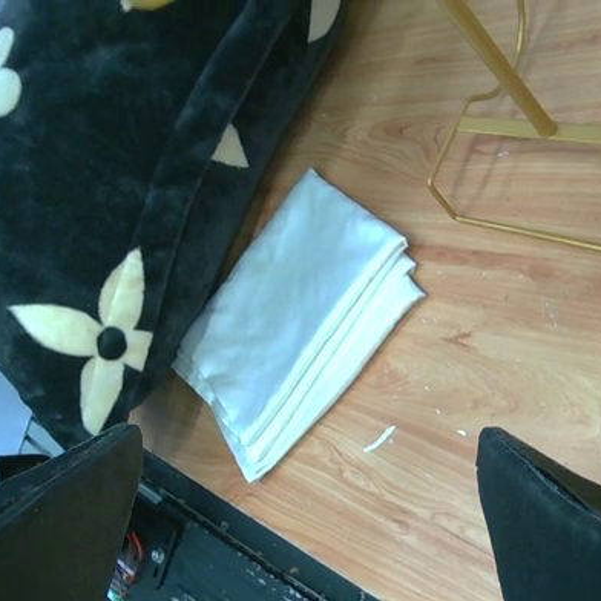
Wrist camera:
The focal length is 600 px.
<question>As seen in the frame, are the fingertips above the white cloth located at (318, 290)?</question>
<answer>No.</answer>
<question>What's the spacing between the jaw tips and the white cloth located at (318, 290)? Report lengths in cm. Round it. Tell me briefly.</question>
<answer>Roughly 39 centimetres.</answer>
